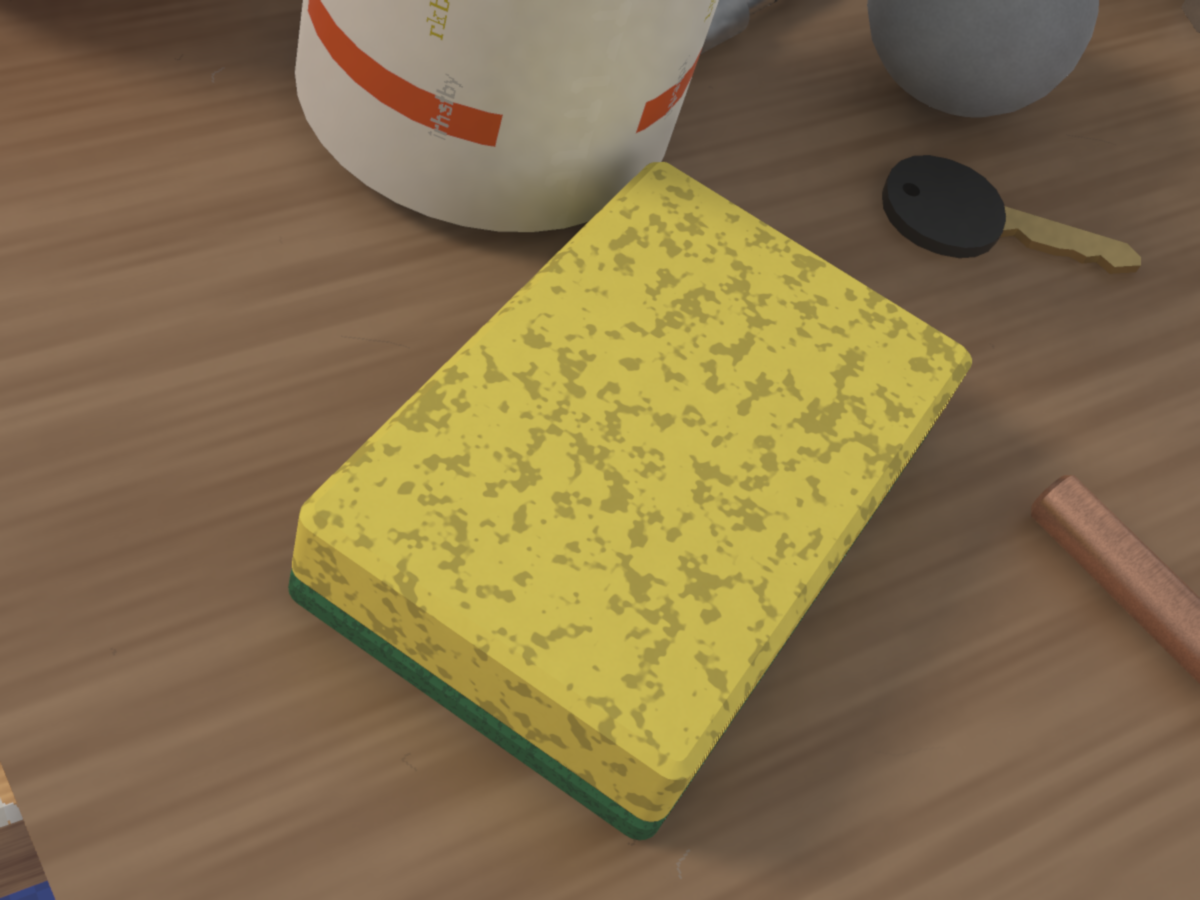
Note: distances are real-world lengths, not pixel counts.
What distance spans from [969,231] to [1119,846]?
137 mm

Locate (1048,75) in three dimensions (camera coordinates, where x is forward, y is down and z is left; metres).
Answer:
(0.361, -0.080, -0.096)

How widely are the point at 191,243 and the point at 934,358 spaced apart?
0.451 ft

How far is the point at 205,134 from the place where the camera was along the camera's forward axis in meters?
0.331

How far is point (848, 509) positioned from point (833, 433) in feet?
0.051

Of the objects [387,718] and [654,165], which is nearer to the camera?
[387,718]

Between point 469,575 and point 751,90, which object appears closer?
point 469,575

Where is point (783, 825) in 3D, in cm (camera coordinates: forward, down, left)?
(27.0, 6.0, -2.9)

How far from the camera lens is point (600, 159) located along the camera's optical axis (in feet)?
1.040

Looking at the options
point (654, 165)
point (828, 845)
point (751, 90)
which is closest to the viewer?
point (828, 845)

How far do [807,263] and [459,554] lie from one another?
3.74 inches

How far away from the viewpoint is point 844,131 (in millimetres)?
375

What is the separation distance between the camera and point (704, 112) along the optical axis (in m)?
0.368

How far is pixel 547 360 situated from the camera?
0.931 ft

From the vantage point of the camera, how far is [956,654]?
29.7cm

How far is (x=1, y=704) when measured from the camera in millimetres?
252

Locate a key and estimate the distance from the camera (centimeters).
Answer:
(979, 217), 36.3 centimeters

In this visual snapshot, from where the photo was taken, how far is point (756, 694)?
0.929 ft
